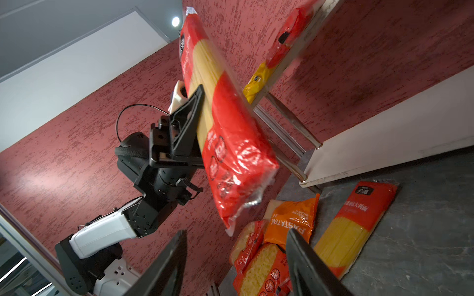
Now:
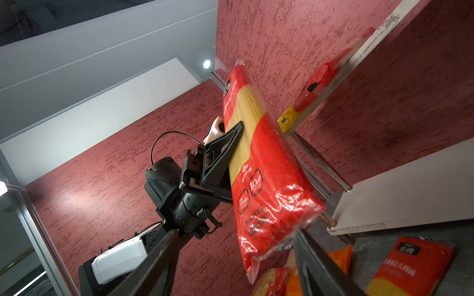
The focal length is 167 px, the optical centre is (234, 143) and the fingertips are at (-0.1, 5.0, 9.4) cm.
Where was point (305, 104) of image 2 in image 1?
[277, 59]
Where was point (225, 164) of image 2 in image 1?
[192, 133]
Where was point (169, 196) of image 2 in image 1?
[145, 171]
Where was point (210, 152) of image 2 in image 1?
[176, 122]
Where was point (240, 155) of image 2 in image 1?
[205, 122]
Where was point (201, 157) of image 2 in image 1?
[167, 129]
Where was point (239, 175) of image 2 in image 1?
[205, 142]
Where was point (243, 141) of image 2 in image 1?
[205, 107]
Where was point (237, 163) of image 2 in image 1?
[203, 130]
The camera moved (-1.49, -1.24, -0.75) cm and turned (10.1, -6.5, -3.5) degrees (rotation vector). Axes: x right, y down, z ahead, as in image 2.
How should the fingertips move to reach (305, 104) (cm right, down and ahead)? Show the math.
In image 1: (277, 59)
Lens distortion: small, but non-square pixels can throw off triangulation
Estimated depth ~ 29.2 cm
Right of the camera ~ 12.5 cm
Down from the camera ~ -6.4 cm
From the fingertips = (right, down, depth) - fingertips = (12.5, -6.4, 29.2) - (-0.1, 5.0, 9.4) = (12.6, -11.4, 19.8) cm
Between the fingers? no
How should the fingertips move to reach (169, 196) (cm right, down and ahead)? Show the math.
In image 1: (145, 171)
Lens distortion: small
With the camera's turn undone = (145, 171) rotated by (-10.1, 6.5, 3.5) degrees = (163, 195)
Disparity in x = 163 - 169 = -6 px, too small to triangulate
Estimated depth ~ 27.4 cm
Right of the camera ~ -10.7 cm
Down from the camera ~ 8.1 cm
From the fingertips = (right, down, depth) - fingertips = (-10.7, 8.1, 27.4) - (-0.1, 5.0, 9.4) = (-10.6, 3.1, 18.0) cm
Between the fingers? no
